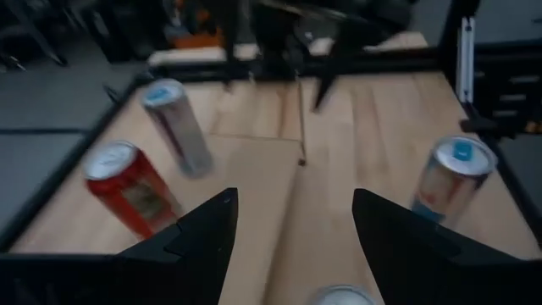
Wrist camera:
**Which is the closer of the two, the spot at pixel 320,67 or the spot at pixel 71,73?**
The spot at pixel 320,67.

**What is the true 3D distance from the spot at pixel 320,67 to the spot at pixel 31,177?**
2.089 metres.

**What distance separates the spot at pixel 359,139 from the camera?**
0.484 metres.

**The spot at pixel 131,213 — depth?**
0.291 metres.

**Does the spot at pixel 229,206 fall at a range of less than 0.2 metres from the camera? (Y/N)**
Y.

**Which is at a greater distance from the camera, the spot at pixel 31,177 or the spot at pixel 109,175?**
The spot at pixel 31,177.

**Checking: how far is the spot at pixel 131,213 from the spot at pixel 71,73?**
3.317 metres.

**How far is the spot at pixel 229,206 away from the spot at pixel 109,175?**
0.227 metres.

